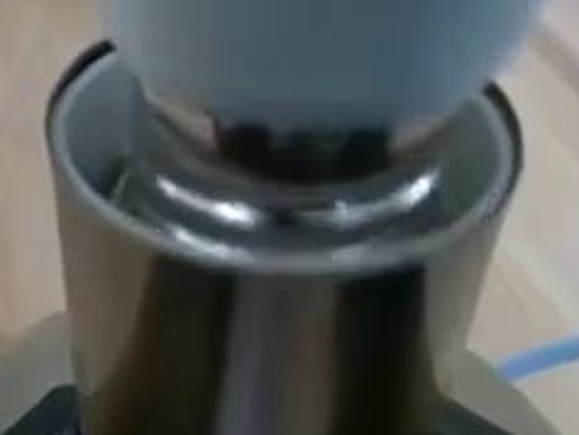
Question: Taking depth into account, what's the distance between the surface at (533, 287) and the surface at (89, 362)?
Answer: Around 15.6cm

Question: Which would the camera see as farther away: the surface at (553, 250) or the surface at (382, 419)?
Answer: The surface at (553, 250)

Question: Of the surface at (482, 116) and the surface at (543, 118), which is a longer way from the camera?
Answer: The surface at (543, 118)

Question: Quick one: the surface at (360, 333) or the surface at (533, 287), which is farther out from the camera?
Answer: The surface at (533, 287)

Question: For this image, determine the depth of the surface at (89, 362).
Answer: Around 7.0cm

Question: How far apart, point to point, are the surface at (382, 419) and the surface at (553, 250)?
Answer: Around 16.1cm

